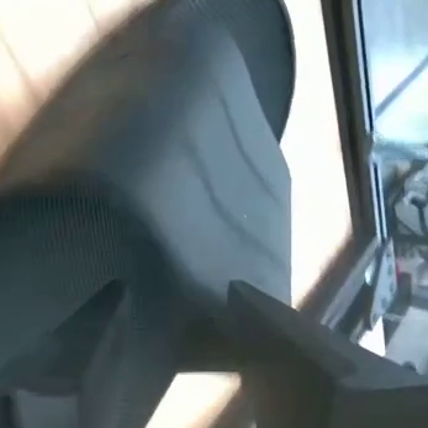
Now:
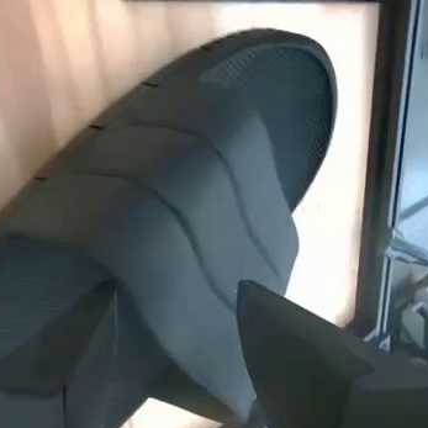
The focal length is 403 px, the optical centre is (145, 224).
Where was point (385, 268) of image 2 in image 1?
[373, 175]
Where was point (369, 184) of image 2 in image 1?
[337, 91]
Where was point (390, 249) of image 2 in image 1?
[373, 154]
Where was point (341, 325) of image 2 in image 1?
[341, 243]
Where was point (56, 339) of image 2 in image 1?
on the gripper
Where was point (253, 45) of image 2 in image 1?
out of view
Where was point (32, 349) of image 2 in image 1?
on the gripper
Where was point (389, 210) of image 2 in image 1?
[364, 113]
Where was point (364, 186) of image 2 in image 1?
[333, 95]
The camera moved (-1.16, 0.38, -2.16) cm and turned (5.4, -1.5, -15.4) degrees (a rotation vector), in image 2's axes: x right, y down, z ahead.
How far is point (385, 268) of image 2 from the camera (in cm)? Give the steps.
In image 1: (373, 175)
Lens distortion: small
With the camera's turn undone = (373, 175) rotated by (-5.4, 1.5, 15.4) degrees = (387, 277)
Shift in y = 277 - 268 = 9 px, too small to triangulate
Estimated depth ≈ 33.4 cm
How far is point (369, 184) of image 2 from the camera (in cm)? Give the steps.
In image 1: (337, 91)
Lens distortion: small
With the camera's turn undone = (337, 91) rotated by (-5.4, 1.5, 15.4) degrees = (369, 186)
Shift in y = 186 - 184 = 2 px, too small to triangulate
Estimated depth ≈ 31.8 cm
